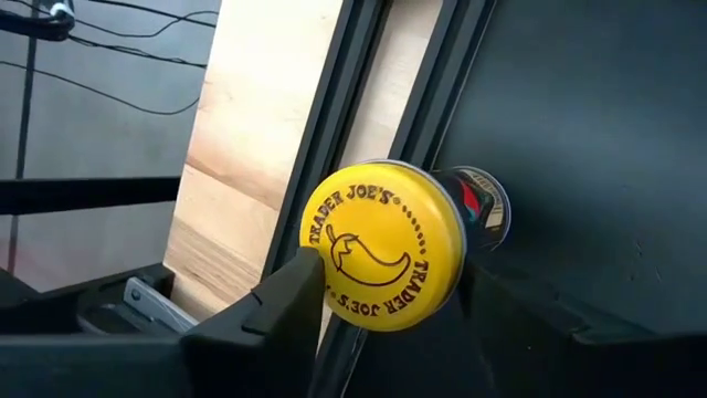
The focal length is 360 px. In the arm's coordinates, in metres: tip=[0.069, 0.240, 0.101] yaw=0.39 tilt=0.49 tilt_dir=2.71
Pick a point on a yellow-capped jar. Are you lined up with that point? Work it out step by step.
Yellow-capped jar: pixel (384, 245)
Spot straight below the gripper: (389, 265)
Gap right in the image ≈ 0.003 m
Gap up in the image ≈ 0.008 m
Image right, in the arm's axes = (cos(yaw), sin(yaw)) = (cos(0.39), sin(0.39)) = (0.925, 0.380)
Image up, in the arm's axes = (-sin(yaw), cos(yaw)) = (-0.380, 0.925)
Move = gap right × image right + gap up × image up = 0.003 × (0.925, 0.380) + 0.008 × (-0.380, 0.925) = (0.000, 0.009) m
New position = tip + move = (0.069, 0.240) + (0.000, 0.009) = (0.069, 0.249) m
Distance to move = √(0.000² + 0.009²) = 0.009 m
Lined up (within 0.02 m)? 0.009 < 0.02, so yes
